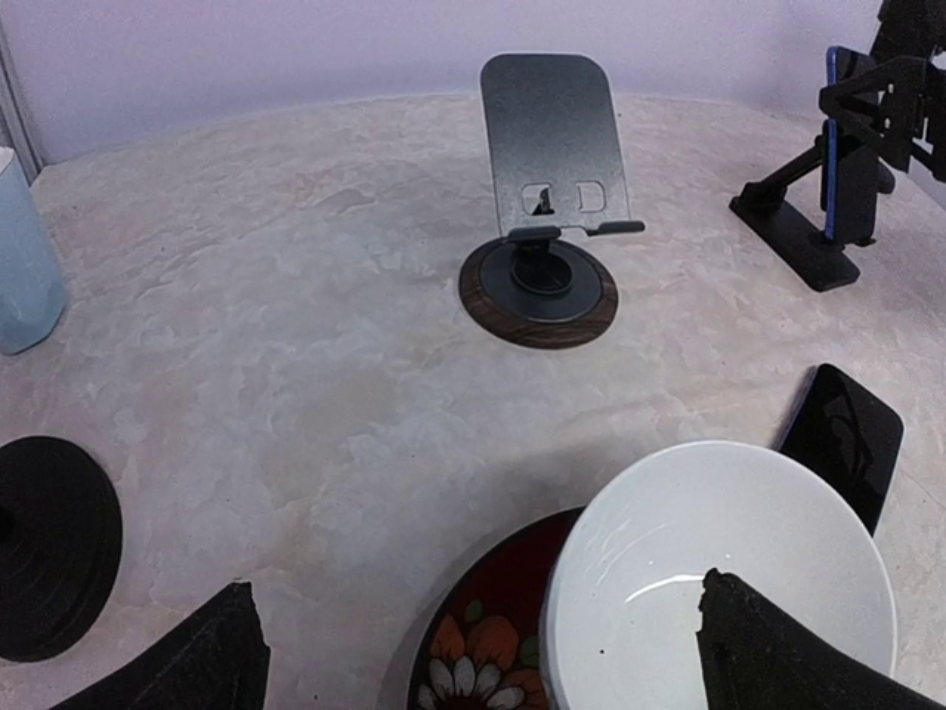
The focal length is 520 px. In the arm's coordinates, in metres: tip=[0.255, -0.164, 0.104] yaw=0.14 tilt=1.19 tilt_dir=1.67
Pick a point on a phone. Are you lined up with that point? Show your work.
Phone: at (846, 435)
Where the gripper would land if it went straight down: (459, 669)
Offset right in the image ~ 0.214 m
Offset up in the image ~ 0.096 m
Image right, in the arm's axes = (cos(yaw), sin(yaw)) = (cos(0.14), sin(0.14)) = (0.990, 0.140)
Image up, in the arm's axes = (-sin(yaw), cos(yaw)) = (-0.140, 0.990)
Move = offset right * image right + offset up * image up = 0.214 * (0.990, 0.140) + 0.096 * (-0.140, 0.990) = (0.198, 0.125) m
Goal = tip + move = (0.255, -0.164) + (0.198, 0.125) = (0.453, -0.039) m
Distance to move = sqrt(0.198**2 + 0.125**2) = 0.234 m
Lined up (within 0.02 m)? 0.234 >= 0.02, so no
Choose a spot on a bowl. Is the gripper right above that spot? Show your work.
Bowl: at (701, 506)
Where the gripper would land if it went straight down: (459, 669)
Offset right in the image ~ 0.079 m
Offset up in the image ~ 0.041 m
Image right, in the arm's axes = (cos(yaw), sin(yaw)) = (cos(0.14), sin(0.14)) = (0.990, 0.140)
Image up, in the arm's axes = (-sin(yaw), cos(yaw)) = (-0.140, 0.990)
Move = offset right * image right + offset up * image up = 0.079 * (0.990, 0.140) + 0.041 * (-0.140, 0.990) = (0.072, 0.052) m
Goal = tip + move = (0.255, -0.164) + (0.072, 0.052) = (0.327, -0.112) m
Distance to move = sqrt(0.072**2 + 0.052**2) = 0.089 m
Lined up (within 0.02 m)? 0.089 >= 0.02, so no
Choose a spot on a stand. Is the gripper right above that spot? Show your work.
Stand: at (534, 289)
Where the gripper would land if it went straight down: (459, 669)
Offset right in the image ~ 0.043 m
Offset up in the image ~ 0.195 m
Image right, in the arm's axes = (cos(yaw), sin(yaw)) = (cos(0.14), sin(0.14)) = (0.990, 0.140)
Image up, in the arm's axes = (-sin(yaw), cos(yaw)) = (-0.140, 0.990)
Move = offset right * image right + offset up * image up = 0.043 * (0.990, 0.140) + 0.195 * (-0.140, 0.990) = (0.015, 0.199) m
Goal = tip + move = (0.255, -0.164) + (0.015, 0.199) = (0.270, 0.035) m
Distance to move = sqrt(0.015**2 + 0.199**2) = 0.200 m
Lined up (within 0.02 m)? 0.200 >= 0.02, so no
